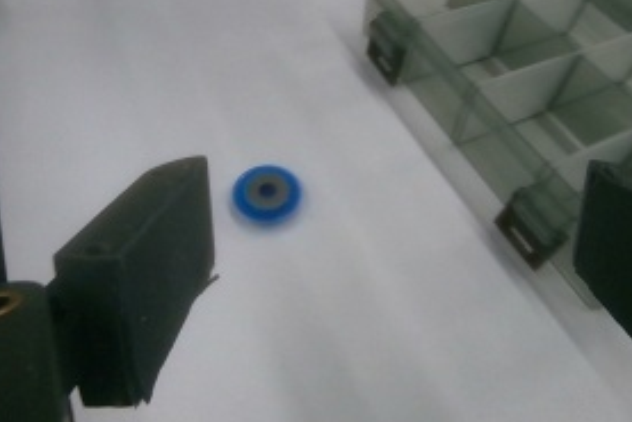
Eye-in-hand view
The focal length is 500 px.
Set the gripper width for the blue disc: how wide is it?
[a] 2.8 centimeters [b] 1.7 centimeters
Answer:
[a]
